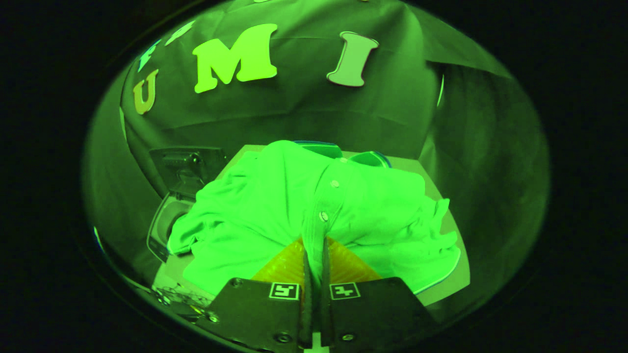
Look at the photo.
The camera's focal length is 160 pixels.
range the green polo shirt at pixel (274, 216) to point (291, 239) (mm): 31
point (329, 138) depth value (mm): 642
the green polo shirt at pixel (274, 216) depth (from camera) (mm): 145
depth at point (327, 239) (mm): 129
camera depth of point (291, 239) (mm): 131
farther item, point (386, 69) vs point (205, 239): point (386, 69)
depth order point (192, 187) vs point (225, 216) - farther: point (192, 187)
